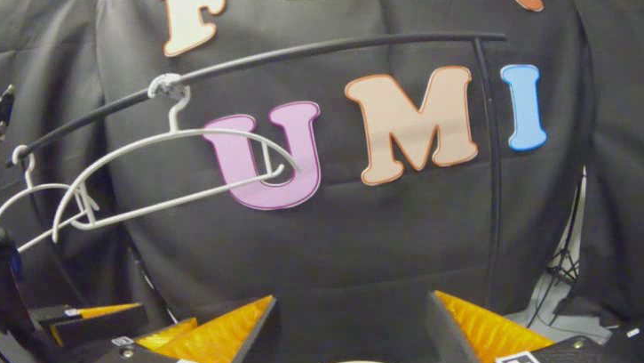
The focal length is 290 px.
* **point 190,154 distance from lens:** 0.68 m
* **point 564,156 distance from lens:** 0.69 m
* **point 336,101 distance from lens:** 0.66 m
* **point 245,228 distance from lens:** 0.73 m
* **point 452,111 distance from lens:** 0.65 m
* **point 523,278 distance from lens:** 0.89 m
